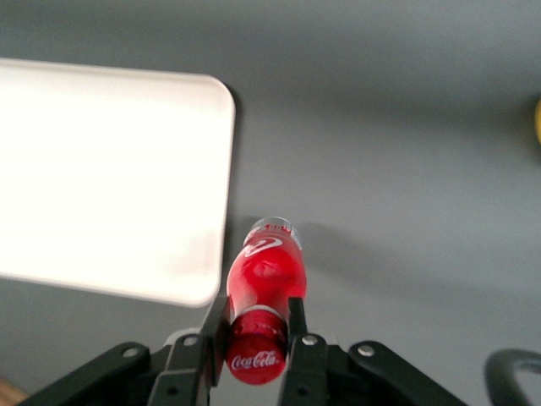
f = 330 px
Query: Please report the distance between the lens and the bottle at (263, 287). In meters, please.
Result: Approximately 0.185 meters.
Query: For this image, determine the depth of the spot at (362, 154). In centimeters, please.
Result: Depth: 35.9 centimeters.
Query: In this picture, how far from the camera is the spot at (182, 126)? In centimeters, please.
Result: It's roughly 37.0 centimeters from the lens.
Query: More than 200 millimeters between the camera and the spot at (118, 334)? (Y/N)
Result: Y
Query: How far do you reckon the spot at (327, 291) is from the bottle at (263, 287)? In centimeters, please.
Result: roughly 21.4 centimeters
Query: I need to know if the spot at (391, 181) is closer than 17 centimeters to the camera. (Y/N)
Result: N
